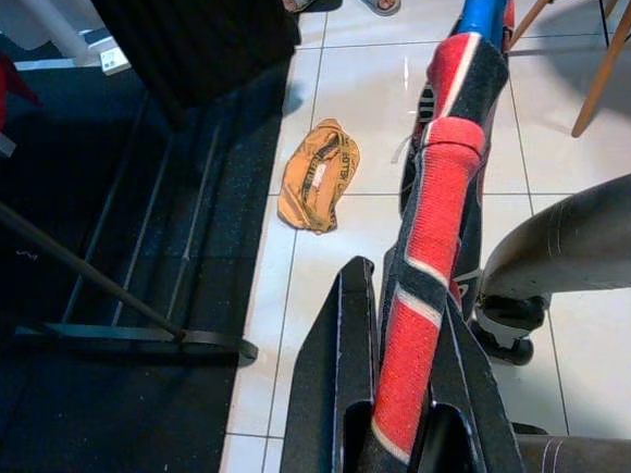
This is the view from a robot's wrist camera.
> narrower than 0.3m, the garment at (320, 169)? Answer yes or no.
yes
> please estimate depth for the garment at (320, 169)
111cm
